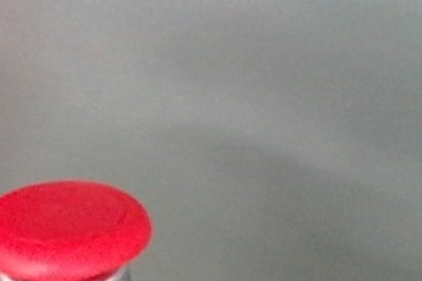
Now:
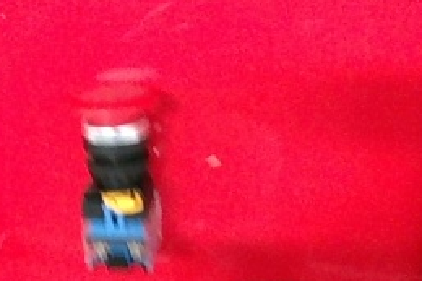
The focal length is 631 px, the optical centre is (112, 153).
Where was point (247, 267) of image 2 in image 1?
out of view
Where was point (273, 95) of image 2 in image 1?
out of view
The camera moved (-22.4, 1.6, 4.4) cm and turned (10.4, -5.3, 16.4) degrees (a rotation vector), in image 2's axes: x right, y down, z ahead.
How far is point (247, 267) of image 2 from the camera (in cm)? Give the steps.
Same point in image 1: out of view, so can't triangulate
Estimated depth ≈ 30.3 cm
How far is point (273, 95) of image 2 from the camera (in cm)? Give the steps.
Same point in image 1: out of view, so can't triangulate
Estimated depth ≈ 27.4 cm
